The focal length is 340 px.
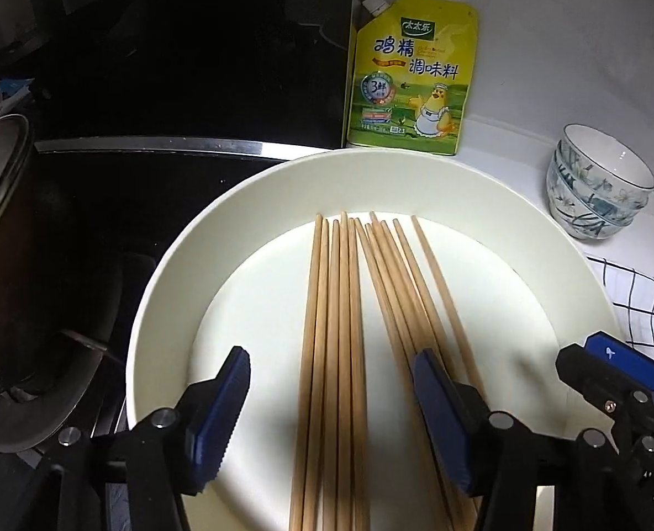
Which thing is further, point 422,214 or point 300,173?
point 422,214

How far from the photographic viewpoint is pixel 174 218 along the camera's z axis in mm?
291

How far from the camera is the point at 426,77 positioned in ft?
0.984

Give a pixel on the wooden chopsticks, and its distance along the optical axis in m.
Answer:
(333, 394), 0.186 m

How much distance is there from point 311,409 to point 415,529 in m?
0.096

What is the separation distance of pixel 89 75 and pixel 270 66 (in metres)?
0.237

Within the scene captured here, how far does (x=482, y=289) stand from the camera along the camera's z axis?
23.3cm

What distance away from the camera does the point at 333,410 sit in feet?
0.592

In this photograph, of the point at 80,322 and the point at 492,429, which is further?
the point at 80,322

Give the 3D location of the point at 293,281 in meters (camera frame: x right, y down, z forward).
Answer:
(-0.023, 0.011, 0.231)

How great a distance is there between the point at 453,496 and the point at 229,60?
37.9cm

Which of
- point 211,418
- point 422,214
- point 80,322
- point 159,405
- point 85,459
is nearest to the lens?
point 85,459

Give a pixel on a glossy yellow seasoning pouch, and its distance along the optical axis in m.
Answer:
[410, 74], 0.301 m

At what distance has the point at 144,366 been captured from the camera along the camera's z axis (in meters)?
0.146

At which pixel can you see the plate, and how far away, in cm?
[156, 316], 16.3 cm

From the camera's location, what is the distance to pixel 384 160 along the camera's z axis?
232 millimetres

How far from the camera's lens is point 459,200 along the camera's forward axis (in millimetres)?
241

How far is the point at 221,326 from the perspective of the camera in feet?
0.693

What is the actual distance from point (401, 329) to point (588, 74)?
1.176 feet

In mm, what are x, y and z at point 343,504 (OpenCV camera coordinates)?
(8, 130, 151)
